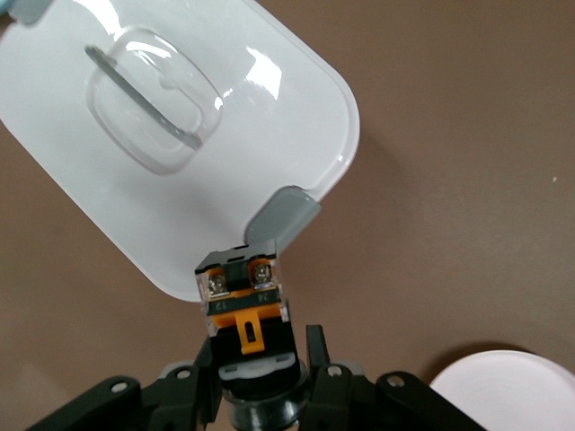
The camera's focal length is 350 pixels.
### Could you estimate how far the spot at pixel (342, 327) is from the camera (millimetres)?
About 424 millimetres from the camera.

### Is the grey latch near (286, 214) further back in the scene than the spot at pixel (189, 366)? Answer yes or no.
yes

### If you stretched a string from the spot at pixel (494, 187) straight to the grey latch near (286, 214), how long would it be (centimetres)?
26.4 centimetres or so.

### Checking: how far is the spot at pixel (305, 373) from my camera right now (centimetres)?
Maybe 12.7 centimetres.

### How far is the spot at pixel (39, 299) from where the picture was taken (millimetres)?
Roughly 504 millimetres from the viewpoint.

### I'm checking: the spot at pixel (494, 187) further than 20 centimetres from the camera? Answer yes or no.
yes

